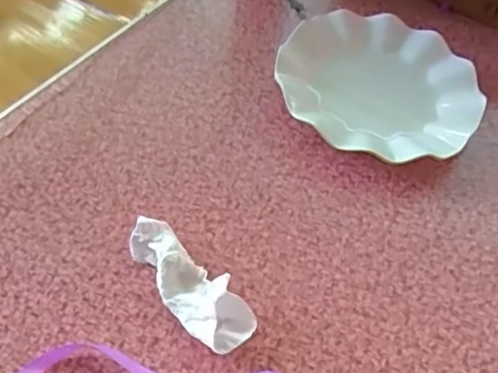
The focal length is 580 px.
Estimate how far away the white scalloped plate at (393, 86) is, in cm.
52.8
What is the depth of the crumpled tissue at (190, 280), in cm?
39.1
